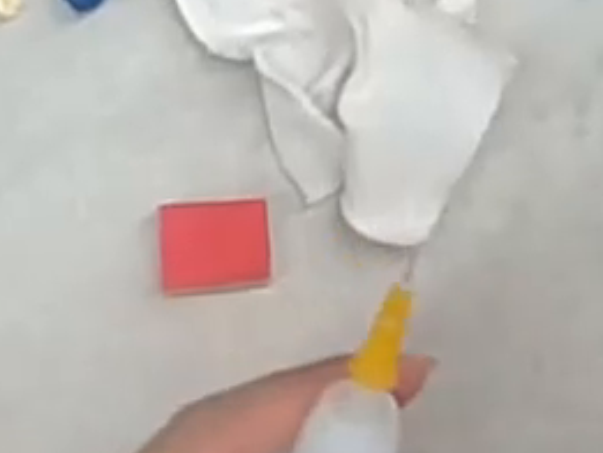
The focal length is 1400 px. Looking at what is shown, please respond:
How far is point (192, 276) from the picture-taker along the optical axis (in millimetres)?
281

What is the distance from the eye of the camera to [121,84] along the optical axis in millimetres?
291

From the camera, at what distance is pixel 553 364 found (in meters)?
0.290

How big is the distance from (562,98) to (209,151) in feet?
0.244

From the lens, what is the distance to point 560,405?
0.949 feet

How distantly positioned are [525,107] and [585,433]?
0.224 feet

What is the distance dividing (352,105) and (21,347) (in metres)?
0.083

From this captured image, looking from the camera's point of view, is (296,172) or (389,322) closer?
(389,322)

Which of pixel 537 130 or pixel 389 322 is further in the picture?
pixel 537 130

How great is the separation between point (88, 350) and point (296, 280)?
0.045 metres

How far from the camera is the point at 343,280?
0.938 feet

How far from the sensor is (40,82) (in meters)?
0.290

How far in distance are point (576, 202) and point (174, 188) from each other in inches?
3.27

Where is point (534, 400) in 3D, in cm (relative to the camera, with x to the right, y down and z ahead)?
(4.8, 3.6, 28.9)

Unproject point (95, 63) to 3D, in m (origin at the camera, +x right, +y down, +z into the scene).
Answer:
(-0.043, -0.034, 0.291)

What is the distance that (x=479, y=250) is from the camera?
289 mm

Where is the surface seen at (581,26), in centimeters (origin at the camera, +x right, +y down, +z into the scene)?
(5.8, -4.2, 29.8)

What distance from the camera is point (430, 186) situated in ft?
0.920

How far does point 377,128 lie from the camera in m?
0.277
